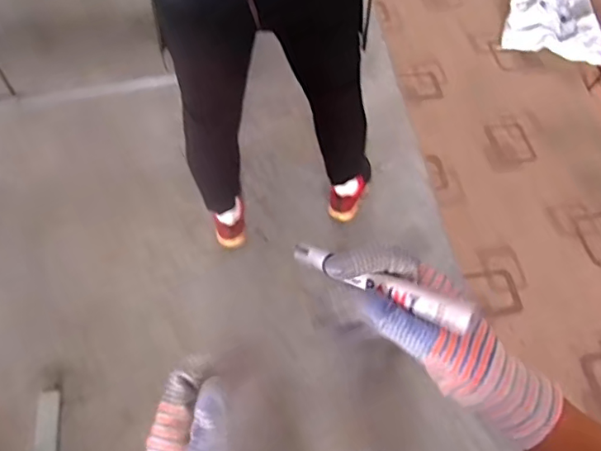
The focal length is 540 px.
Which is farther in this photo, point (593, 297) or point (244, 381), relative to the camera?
point (593, 297)

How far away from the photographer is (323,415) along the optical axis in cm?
132.2

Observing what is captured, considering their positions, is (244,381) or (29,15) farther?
(29,15)

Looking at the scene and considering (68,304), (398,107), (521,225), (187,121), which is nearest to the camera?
(187,121)

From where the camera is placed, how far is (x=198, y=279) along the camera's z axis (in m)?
1.519

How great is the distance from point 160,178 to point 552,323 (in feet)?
3.944

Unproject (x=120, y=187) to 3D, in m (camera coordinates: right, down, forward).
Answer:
(-0.557, -0.118, 1.670)

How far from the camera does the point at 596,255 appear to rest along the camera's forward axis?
1592 millimetres

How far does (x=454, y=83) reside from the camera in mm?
1909

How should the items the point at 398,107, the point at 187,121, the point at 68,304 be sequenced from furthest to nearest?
the point at 398,107
the point at 68,304
the point at 187,121

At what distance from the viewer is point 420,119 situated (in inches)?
71.81

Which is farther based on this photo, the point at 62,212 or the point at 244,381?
the point at 62,212

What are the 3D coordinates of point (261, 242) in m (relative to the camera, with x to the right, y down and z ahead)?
(-0.114, 0.048, 1.583)

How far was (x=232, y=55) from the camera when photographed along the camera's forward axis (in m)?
1.099

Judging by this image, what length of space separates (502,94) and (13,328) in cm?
172.9

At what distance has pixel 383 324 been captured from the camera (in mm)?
328

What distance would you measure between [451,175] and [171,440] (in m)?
1.529

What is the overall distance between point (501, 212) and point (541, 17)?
954mm

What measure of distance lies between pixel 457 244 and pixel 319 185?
18.28 inches

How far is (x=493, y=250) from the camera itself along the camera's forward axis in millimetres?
1606

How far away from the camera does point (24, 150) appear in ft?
5.611

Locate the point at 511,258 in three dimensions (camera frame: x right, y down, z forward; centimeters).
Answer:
(62.1, 9.5, 157.7)

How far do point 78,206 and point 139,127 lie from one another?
315mm
